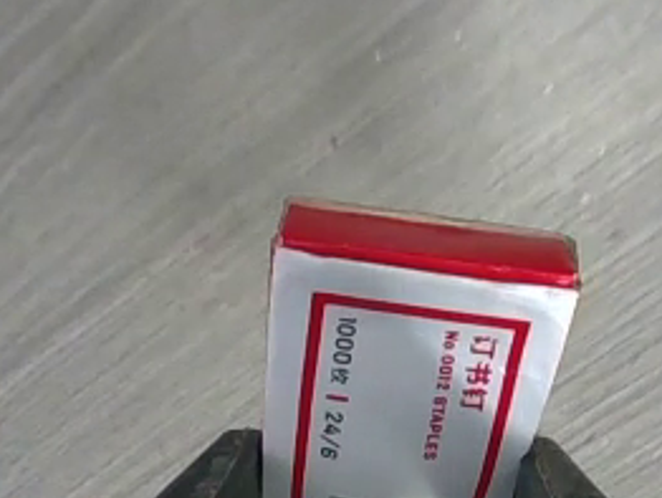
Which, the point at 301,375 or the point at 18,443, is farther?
the point at 18,443

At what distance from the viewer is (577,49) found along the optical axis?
0.219 metres

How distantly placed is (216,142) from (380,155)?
0.037 metres

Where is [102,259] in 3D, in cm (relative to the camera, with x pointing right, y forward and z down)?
(-5.4, 24.0, 0.3)

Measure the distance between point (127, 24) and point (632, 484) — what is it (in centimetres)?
17.1

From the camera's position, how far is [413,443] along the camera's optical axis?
0.127 metres

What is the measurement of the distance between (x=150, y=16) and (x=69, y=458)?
0.381ft

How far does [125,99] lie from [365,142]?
0.177 ft

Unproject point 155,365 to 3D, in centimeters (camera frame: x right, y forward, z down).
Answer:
(-4.4, 25.0, 2.9)

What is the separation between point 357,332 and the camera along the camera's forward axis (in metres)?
0.121

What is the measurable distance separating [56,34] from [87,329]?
0.232ft

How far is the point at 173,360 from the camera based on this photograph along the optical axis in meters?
0.249

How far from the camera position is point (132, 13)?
8.66 inches

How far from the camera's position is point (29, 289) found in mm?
243

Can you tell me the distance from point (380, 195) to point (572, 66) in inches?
2.03

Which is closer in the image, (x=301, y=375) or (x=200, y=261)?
(x=301, y=375)

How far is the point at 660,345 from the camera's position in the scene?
243 millimetres

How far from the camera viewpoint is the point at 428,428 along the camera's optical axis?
0.412 ft

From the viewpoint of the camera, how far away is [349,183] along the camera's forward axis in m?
0.231

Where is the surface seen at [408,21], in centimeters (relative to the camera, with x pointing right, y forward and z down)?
(1.7, 21.8, -4.9)
